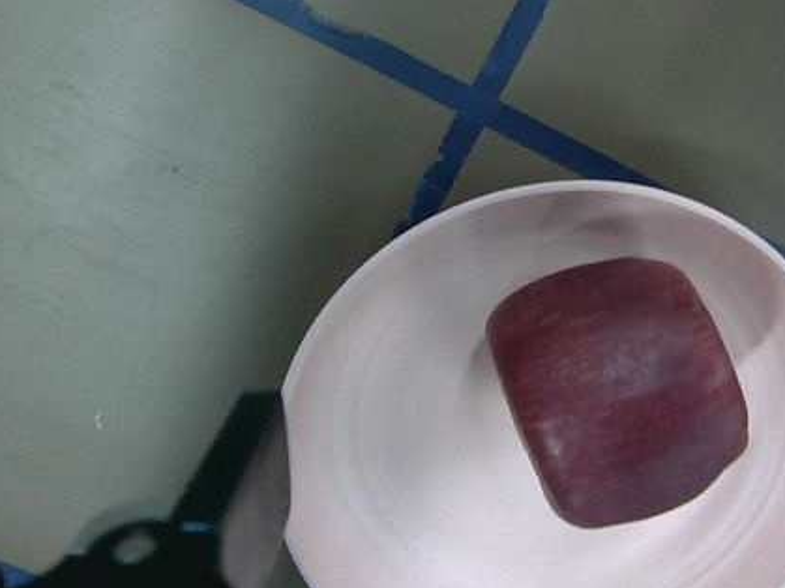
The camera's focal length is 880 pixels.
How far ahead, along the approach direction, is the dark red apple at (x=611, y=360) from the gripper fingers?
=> 7.9 centimetres.
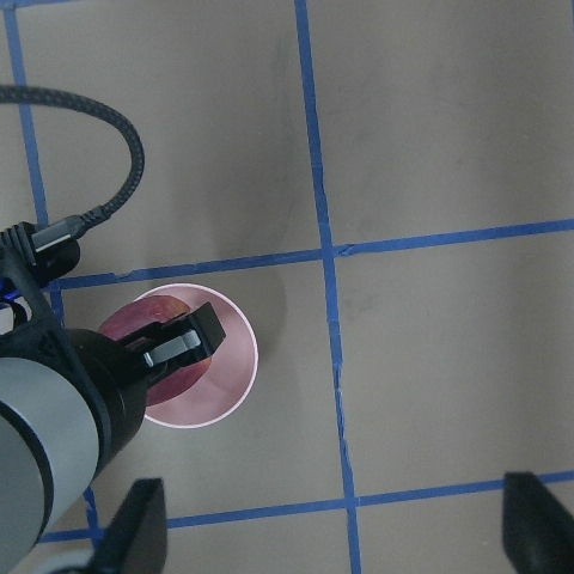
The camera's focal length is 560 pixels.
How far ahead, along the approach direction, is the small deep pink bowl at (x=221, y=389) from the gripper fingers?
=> 32.1 centimetres.
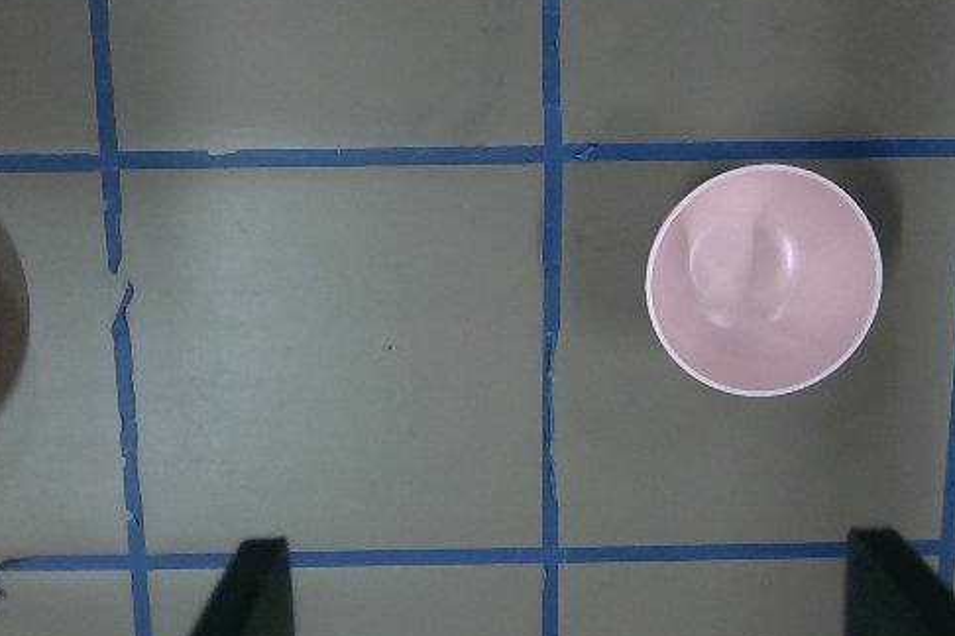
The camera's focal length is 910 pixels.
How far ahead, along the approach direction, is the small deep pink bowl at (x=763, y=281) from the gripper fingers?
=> 35.7 centimetres.
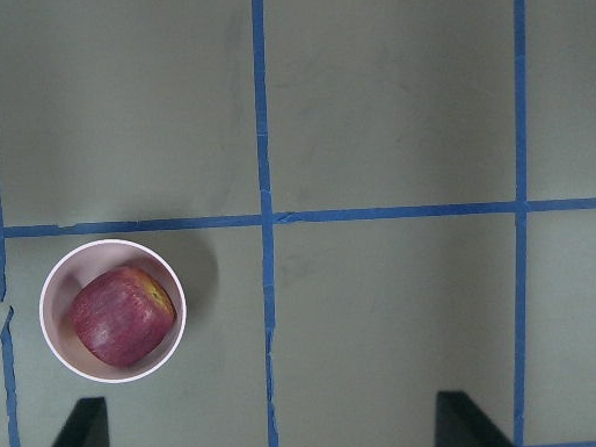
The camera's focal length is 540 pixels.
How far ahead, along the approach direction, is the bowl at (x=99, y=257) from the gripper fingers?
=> 32.6 centimetres.
